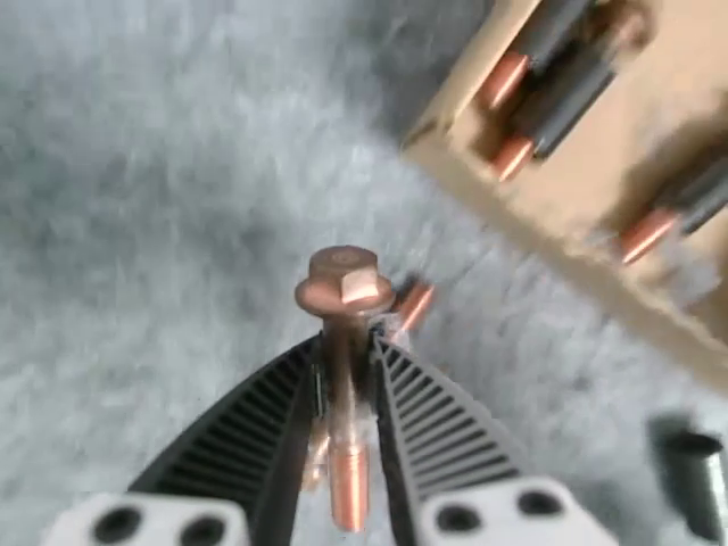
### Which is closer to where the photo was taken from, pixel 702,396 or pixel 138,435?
The closer one is pixel 138,435.

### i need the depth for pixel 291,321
Estimated at 6.4 inches.

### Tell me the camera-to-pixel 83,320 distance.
Pixel 83,320 sits about 6.1 inches away.

